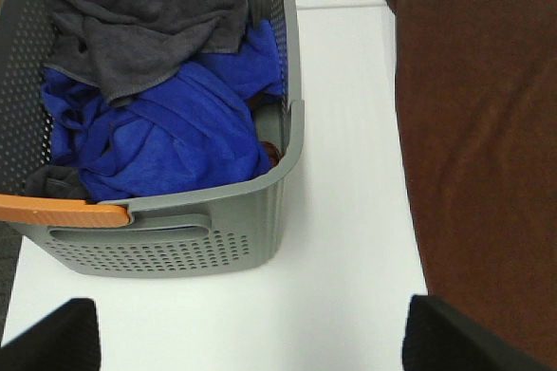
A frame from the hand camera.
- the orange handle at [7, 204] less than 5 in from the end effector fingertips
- No.
